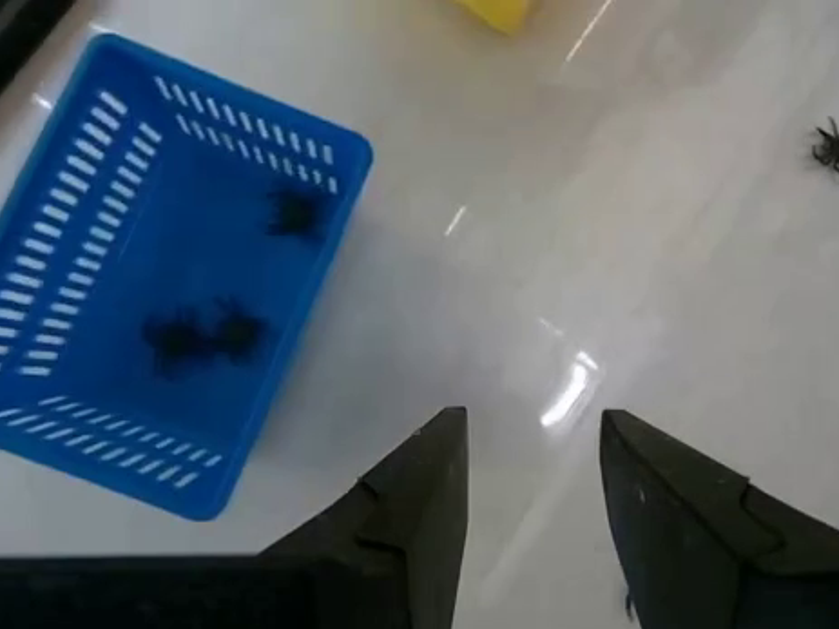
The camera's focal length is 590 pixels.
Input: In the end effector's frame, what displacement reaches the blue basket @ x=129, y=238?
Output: 17.0 centimeters to the left, 0.6 centimeters up and 16.3 centimeters forward
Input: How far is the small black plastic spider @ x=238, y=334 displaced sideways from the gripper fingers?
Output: 12.1 centimeters to the left
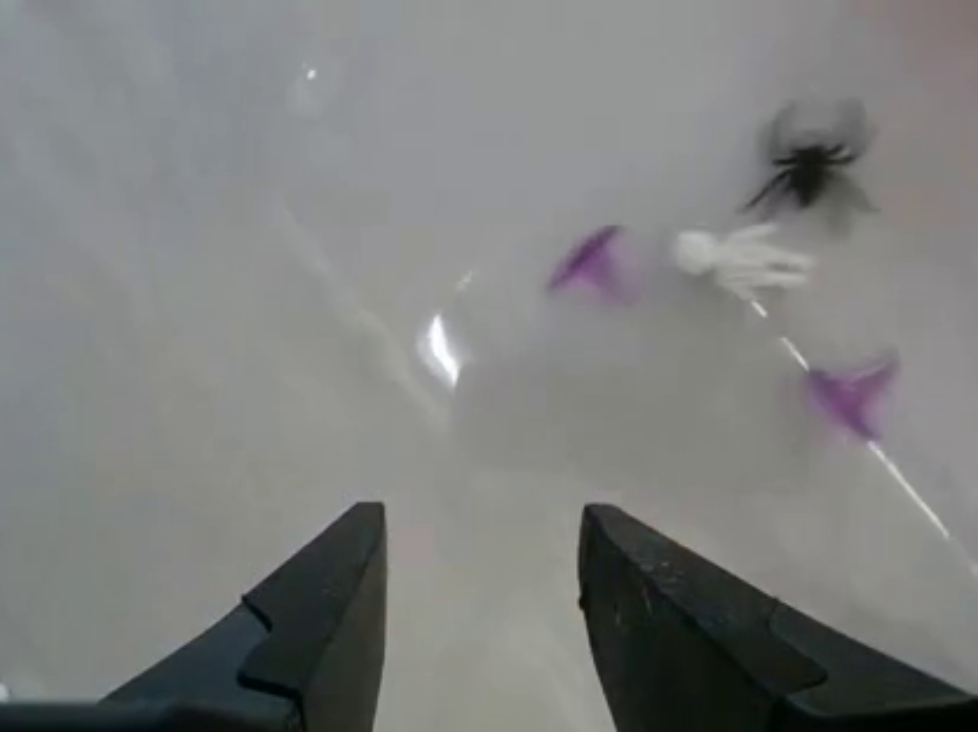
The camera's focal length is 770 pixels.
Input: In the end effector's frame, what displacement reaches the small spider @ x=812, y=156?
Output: 9.0 centimeters to the right, 5.1 centimeters up and 11.5 centimeters forward
